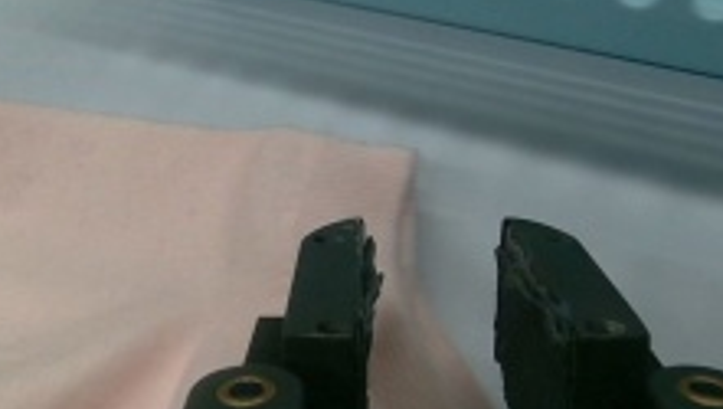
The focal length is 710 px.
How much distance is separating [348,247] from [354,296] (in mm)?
13

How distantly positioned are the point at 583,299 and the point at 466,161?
0.078 metres

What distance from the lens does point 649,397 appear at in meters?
0.068

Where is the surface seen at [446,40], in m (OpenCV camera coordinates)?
(0.021, -0.040, 0.175)

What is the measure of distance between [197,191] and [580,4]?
3.52 inches

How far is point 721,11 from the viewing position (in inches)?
5.32

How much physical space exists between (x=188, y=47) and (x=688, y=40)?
0.406 feet

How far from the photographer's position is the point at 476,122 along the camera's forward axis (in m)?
0.159

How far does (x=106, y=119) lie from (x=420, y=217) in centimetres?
7.8

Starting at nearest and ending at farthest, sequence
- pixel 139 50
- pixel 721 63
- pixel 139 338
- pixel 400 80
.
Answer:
pixel 139 338 → pixel 721 63 → pixel 400 80 → pixel 139 50

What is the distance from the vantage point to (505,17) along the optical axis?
0.536ft

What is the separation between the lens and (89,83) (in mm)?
194

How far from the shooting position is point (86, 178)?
162 millimetres

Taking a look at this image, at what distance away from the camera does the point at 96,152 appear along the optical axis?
0.165m

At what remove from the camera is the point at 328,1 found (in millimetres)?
192

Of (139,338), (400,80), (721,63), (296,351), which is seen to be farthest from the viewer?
(400,80)

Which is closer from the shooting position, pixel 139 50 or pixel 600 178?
pixel 600 178

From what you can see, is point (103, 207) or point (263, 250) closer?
point (263, 250)

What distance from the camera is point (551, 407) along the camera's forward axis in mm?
76

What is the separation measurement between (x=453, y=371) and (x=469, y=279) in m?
0.030

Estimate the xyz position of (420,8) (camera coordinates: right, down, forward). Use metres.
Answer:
(0.014, -0.047, 0.175)

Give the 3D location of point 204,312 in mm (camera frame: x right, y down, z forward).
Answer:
(-29, 20, 130)

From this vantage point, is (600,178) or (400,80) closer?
(600,178)
